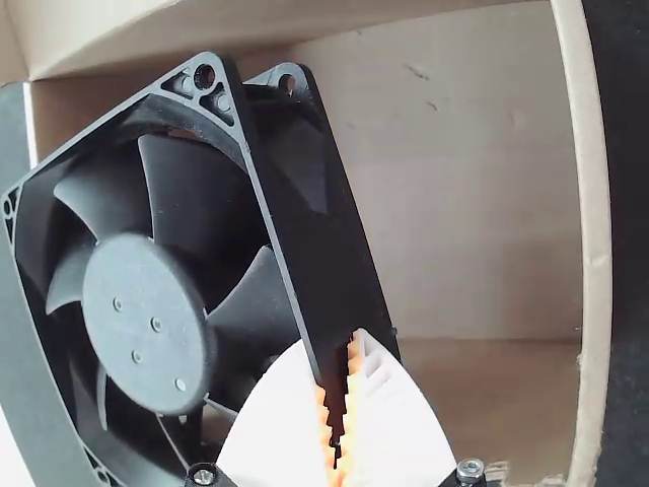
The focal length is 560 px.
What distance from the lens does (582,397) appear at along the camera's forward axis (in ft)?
0.332

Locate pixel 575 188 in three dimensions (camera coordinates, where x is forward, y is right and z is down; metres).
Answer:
(0.173, 0.083, -0.023)

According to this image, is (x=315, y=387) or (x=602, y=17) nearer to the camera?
(x=315, y=387)

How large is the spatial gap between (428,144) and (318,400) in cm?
11.0

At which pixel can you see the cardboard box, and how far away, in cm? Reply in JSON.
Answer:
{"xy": [478, 203], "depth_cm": 19.1}

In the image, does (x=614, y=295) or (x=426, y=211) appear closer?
(x=614, y=295)

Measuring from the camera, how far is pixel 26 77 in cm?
15.0

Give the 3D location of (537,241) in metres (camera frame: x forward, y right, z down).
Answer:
(0.183, 0.072, -0.005)

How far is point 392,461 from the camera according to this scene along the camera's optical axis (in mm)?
102

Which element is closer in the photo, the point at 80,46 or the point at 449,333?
the point at 80,46

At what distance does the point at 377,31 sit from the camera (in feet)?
0.631

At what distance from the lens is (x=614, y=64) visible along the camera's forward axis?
15.6 cm

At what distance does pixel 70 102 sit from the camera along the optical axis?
170 millimetres

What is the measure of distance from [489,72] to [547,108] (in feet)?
0.078

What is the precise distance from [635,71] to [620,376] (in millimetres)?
111

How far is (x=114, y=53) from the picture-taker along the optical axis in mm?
152

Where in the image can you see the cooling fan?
(153, 303)

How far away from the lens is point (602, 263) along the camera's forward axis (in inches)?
3.65

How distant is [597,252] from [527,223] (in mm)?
94
